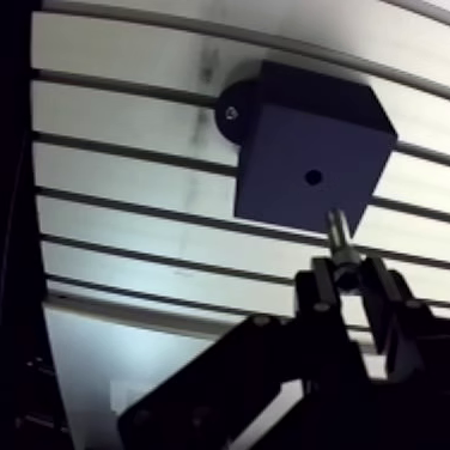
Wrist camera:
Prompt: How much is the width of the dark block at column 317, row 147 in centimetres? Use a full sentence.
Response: The breadth of the dark block at column 317, row 147 is about 7.5 cm.

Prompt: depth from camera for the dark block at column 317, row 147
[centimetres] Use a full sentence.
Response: The z-distance from the camera to the dark block at column 317, row 147 is 23.8 cm.

